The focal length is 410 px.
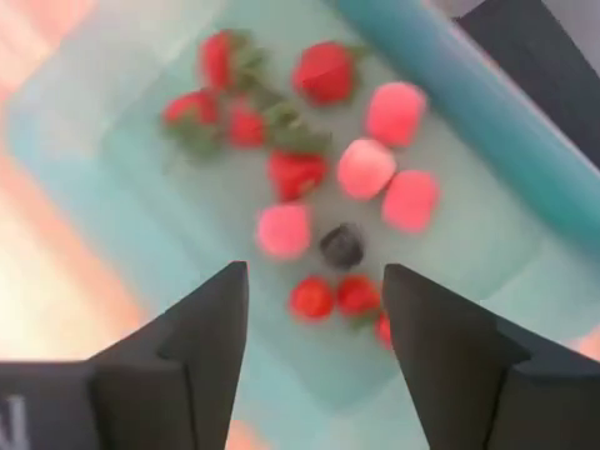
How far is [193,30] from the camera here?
0.245 meters

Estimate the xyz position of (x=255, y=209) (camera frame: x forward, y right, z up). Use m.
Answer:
(0.243, -0.027, 0.009)

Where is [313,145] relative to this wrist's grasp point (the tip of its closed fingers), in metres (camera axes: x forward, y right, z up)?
(0.104, 0.001, 0.061)

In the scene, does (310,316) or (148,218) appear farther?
(148,218)

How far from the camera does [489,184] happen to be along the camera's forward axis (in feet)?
0.750

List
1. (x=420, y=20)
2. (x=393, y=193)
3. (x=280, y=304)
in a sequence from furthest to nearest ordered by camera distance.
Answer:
(x=280, y=304)
(x=393, y=193)
(x=420, y=20)

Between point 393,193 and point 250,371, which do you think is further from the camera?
point 250,371

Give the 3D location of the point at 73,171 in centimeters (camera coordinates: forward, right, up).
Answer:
(25.5, -14.7, 3.4)

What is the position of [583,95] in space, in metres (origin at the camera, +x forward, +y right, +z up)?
(0.215, 0.146, 0.067)

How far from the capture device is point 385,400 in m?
0.237

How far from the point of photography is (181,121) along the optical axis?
0.216 m

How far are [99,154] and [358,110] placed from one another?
0.164 metres

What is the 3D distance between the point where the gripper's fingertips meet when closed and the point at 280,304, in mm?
137

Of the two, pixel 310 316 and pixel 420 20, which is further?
pixel 310 316

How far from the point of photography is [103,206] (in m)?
0.253

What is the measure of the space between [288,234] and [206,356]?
147mm

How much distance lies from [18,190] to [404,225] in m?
0.247

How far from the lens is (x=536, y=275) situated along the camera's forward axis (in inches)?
8.90

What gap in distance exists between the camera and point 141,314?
0.252m

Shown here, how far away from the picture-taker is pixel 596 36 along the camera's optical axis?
0.220 meters

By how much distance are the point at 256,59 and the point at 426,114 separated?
9.9 centimetres

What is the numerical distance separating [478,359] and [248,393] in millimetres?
206

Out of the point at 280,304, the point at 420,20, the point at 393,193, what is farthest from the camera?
the point at 280,304

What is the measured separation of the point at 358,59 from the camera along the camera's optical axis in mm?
223

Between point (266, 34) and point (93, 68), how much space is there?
114 millimetres

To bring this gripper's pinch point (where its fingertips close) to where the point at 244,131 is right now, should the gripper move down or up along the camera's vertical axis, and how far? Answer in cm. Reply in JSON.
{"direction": "up", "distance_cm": 6.9}

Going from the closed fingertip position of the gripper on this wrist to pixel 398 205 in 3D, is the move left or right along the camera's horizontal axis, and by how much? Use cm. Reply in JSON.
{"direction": "right", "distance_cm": 4.6}
